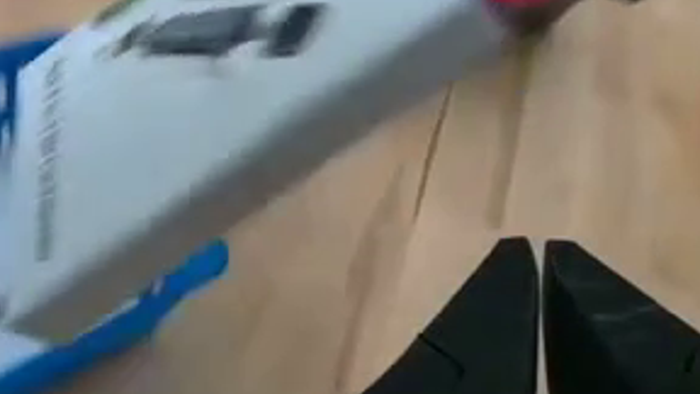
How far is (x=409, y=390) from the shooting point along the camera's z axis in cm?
6.6

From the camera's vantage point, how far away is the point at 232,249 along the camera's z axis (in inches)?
13.22

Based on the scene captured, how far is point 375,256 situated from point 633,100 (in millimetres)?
221

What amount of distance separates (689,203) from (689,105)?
3.33 inches

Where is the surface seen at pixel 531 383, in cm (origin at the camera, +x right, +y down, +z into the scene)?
(1.5, 1.6, 6.6)

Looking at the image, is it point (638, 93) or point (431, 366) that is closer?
point (431, 366)

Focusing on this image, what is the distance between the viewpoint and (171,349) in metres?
0.307

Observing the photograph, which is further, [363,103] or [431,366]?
[363,103]

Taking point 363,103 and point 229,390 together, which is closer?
point 363,103

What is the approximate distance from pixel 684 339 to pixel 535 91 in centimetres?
39.1

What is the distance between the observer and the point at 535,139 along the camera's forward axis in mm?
426

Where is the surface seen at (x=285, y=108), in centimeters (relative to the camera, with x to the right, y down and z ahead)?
(-1.1, -1.6, 14.3)

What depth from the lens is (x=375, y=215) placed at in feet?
1.204

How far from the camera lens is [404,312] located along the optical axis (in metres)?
0.344

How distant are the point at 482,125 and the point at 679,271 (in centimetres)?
13.2

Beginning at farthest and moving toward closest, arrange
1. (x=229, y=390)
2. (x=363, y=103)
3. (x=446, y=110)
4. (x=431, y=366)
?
(x=446, y=110) > (x=229, y=390) > (x=363, y=103) > (x=431, y=366)

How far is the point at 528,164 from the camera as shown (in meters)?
0.415

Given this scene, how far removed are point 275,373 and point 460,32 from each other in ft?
0.684

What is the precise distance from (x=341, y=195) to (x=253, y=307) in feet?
0.228

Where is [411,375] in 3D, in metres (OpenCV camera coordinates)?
(0.006, 0.015, 0.068)

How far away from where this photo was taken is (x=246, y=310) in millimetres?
323

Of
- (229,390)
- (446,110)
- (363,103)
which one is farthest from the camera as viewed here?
(446,110)

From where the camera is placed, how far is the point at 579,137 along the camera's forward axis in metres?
0.439
